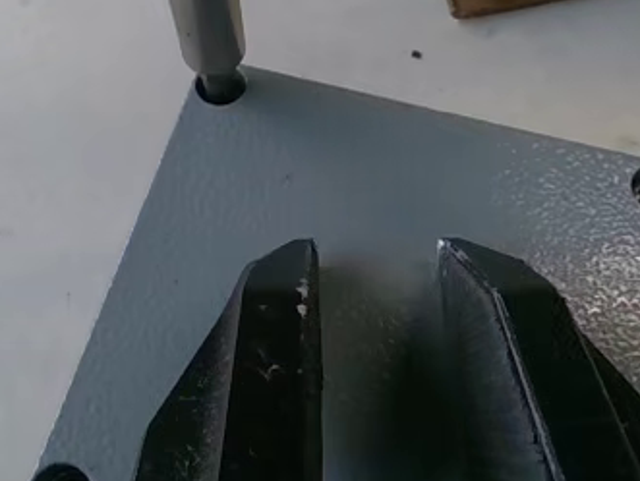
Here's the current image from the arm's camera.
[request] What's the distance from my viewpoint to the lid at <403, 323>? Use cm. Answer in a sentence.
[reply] Relative to the camera, the lid at <403, 323> sits at a depth of 9.8cm.
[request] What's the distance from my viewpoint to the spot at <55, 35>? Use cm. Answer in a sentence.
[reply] Relative to the camera, the spot at <55, 35> sits at a depth of 18.6cm.
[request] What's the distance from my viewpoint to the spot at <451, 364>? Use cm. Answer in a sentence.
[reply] Relative to the camera, the spot at <451, 364> sits at a depth of 9.6cm.
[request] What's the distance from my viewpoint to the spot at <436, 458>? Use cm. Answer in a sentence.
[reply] Relative to the camera, the spot at <436, 458> sits at a depth of 9.1cm.
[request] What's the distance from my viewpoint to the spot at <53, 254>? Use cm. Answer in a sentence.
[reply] Relative to the camera, the spot at <53, 254> sits at a depth of 16.4cm.
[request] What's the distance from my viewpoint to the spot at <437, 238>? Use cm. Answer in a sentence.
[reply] Relative to the camera, the spot at <437, 238> sits at a depth of 10.2cm.
